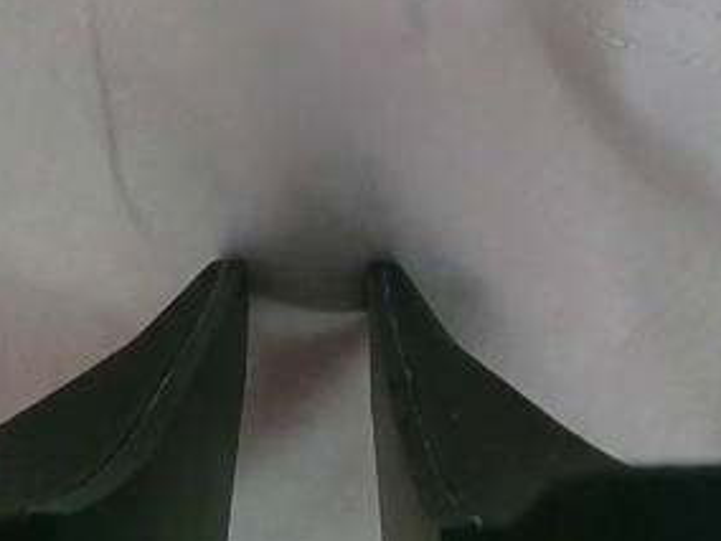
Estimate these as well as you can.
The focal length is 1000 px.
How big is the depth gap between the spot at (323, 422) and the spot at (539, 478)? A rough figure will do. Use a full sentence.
Along the optical axis, the spot at (323, 422) is offset behind the spot at (539, 478) by 94 mm.
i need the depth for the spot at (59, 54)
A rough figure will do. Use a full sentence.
The spot at (59, 54) sits 144 mm from the camera.
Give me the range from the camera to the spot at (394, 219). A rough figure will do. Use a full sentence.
Looking through the camera, the spot at (394, 219) is about 155 mm away.
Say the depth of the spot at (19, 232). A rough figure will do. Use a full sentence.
Along the camera's viewing axis, the spot at (19, 232) is 156 mm out.
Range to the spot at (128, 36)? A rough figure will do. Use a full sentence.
Relative to the camera, the spot at (128, 36) sits at a depth of 143 mm.
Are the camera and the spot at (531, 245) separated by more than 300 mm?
nope
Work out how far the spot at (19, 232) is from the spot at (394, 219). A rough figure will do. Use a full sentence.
The straight-line distance between the spot at (19, 232) and the spot at (394, 219) is 59 mm.
